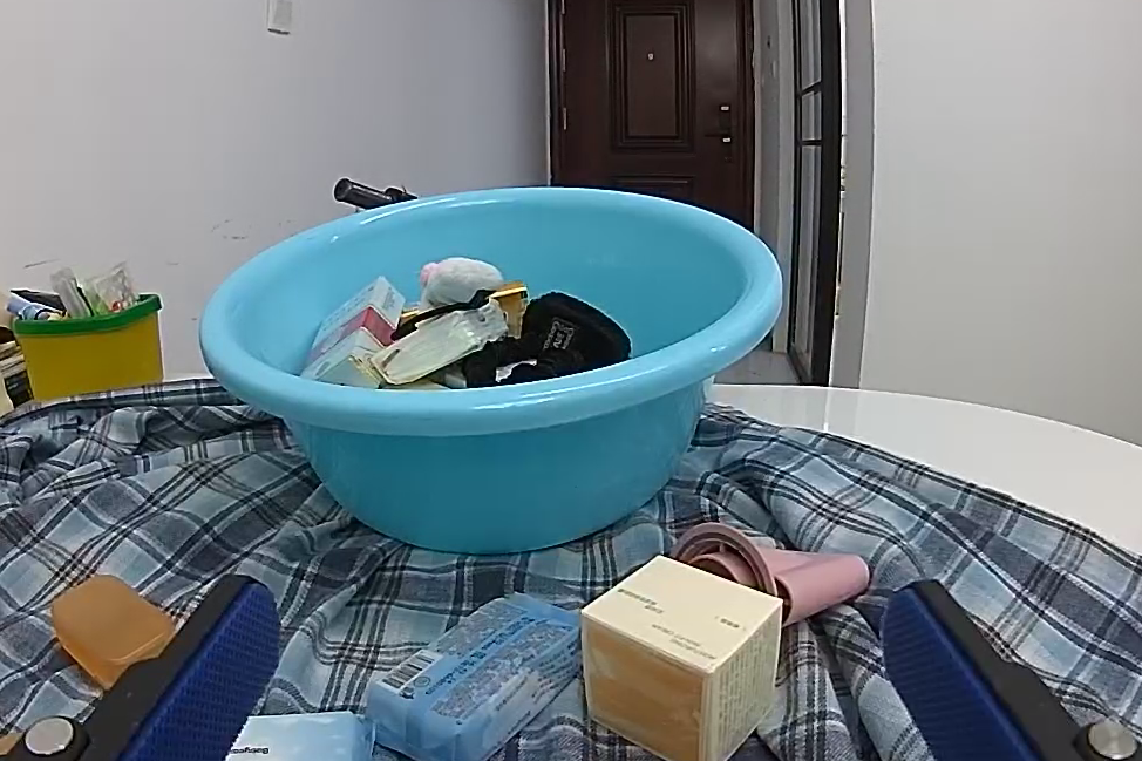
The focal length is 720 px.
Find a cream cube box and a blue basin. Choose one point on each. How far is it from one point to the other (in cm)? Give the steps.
Cream cube box: at (678, 679), depth ≈ 19.7 cm
Blue basin: at (484, 459), depth ≈ 28.7 cm
Offset in the image plane ≈ 8.7 cm
Depth offset = 28.7 - 19.7 = 9.0 cm
Straight-line distance = sqrt(offset in the image plane^2 + depth offset^2) = sqrt(8.7^2 + 9.0^2) = 12.5 cm
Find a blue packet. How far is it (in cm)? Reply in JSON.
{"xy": [480, 679], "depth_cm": 22.1}
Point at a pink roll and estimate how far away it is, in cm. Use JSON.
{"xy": [768, 566], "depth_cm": 25.2}
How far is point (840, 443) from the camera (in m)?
0.40
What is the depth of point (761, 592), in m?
0.22
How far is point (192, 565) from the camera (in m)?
0.32
